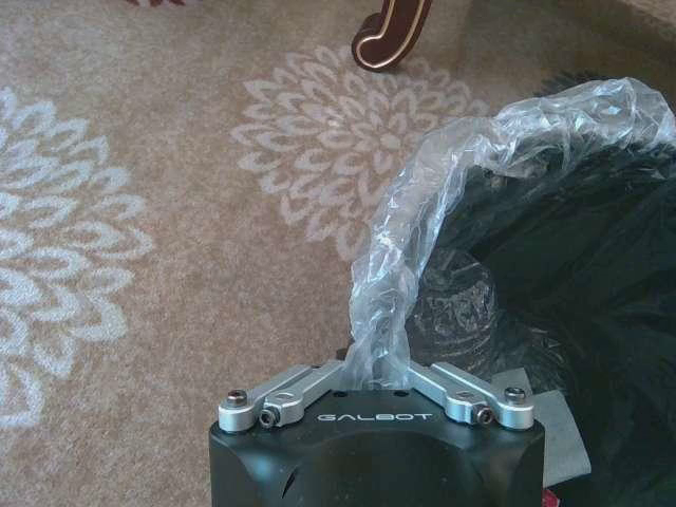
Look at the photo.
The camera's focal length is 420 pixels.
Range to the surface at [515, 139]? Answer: approx. 175 millimetres
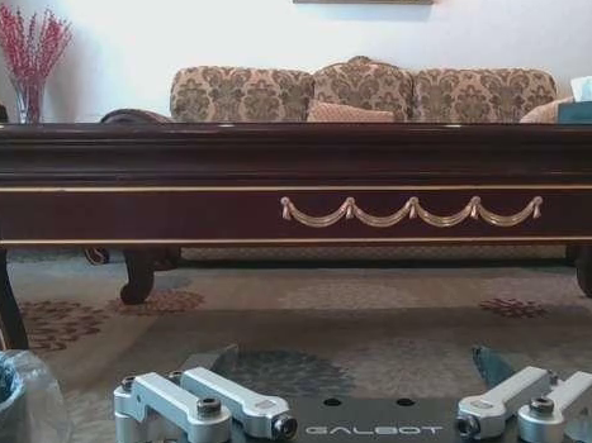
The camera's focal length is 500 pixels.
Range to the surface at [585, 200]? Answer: approx. 843 millimetres
